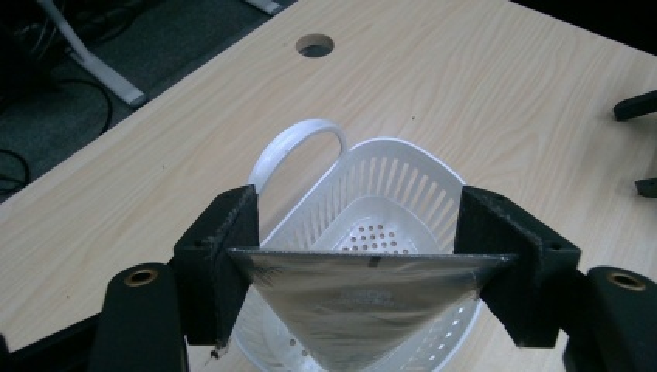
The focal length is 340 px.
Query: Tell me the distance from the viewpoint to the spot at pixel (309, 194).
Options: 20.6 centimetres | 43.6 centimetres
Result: 20.6 centimetres
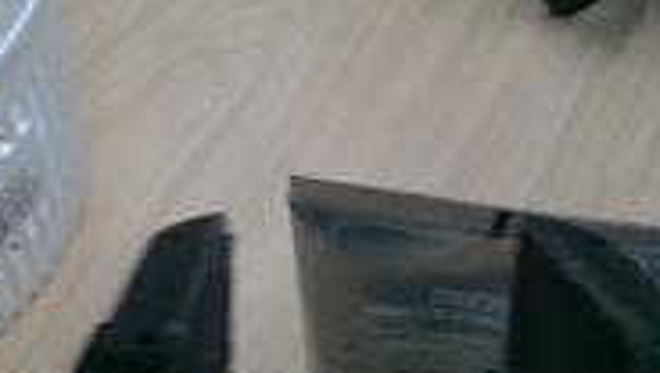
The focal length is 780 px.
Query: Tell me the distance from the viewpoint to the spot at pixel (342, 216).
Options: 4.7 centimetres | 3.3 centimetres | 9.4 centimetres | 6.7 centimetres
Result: 9.4 centimetres
